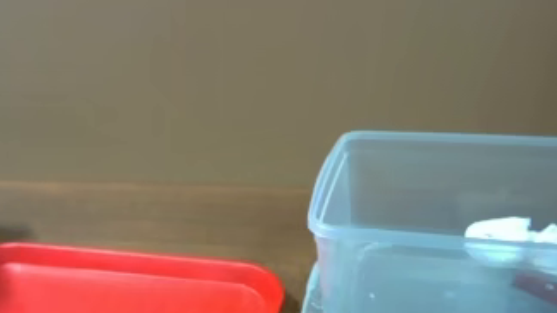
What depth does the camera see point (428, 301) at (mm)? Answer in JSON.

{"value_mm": 333}

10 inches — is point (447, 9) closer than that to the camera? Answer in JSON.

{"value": false}

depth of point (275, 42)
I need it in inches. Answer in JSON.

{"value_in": 23.2}

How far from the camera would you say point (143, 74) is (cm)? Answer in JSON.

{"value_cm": 62.5}

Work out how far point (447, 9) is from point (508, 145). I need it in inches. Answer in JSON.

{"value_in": 6.7}

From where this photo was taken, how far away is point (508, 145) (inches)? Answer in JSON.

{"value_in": 17.6}

